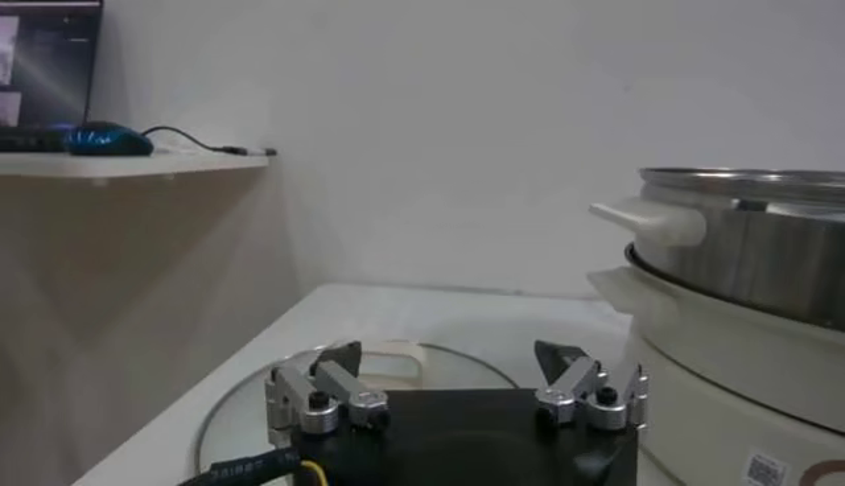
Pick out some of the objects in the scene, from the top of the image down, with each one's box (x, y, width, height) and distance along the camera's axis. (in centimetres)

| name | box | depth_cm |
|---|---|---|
| black laptop | [0, 0, 103, 152] | 70.6 |
| blue computer mouse | [65, 122, 88, 34] | 45.8 |
| stainless steel steamer pot | [590, 168, 255, 163] | 23.2 |
| white electric cooker | [589, 169, 256, 317] | 25.2 |

